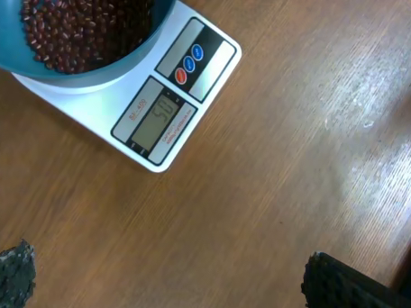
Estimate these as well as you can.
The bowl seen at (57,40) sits 23.3cm from the gripper's fingertips.
